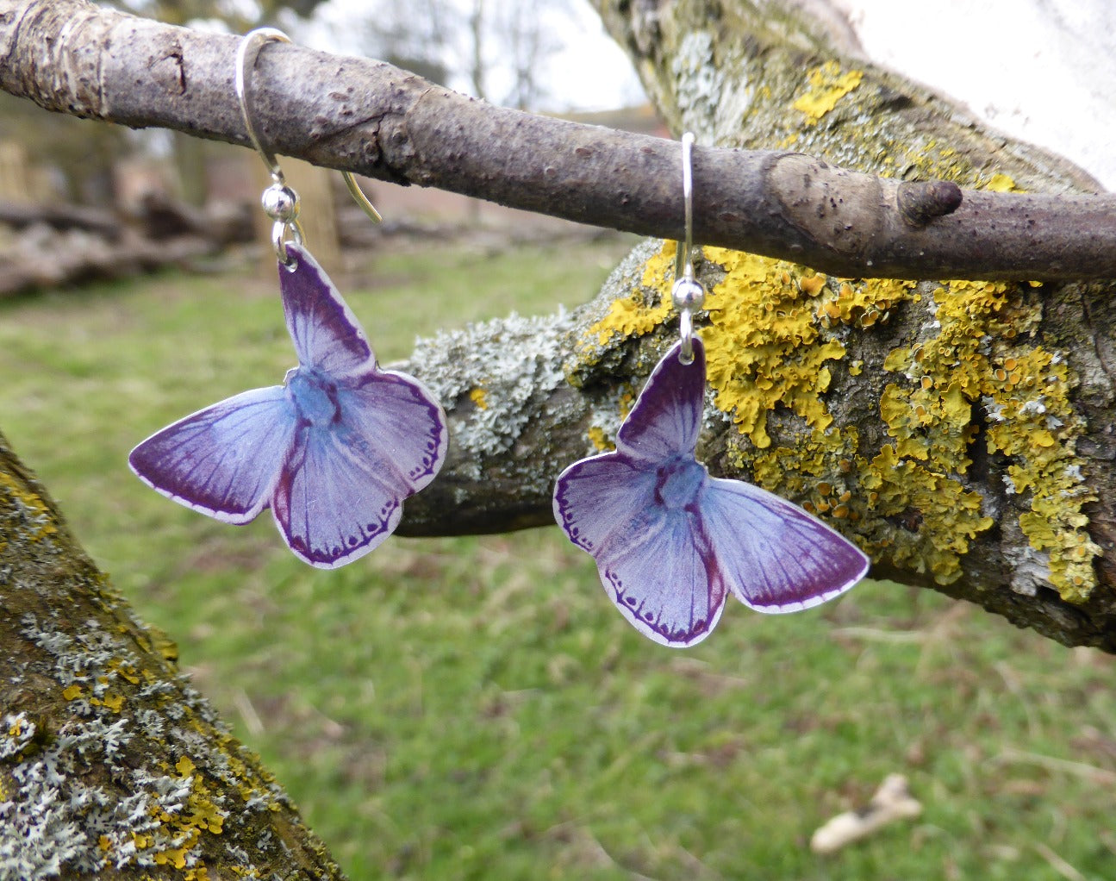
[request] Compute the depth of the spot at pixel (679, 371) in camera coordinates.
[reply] 9.4 cm
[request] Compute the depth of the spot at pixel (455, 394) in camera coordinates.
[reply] 11.7 cm
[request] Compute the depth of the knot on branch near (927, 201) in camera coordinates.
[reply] 8.3 cm
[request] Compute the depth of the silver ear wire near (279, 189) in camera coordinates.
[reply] 9.9 cm
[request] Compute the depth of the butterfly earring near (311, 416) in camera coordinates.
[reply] 10.3 cm
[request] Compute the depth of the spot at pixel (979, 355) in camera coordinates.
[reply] 9.4 cm
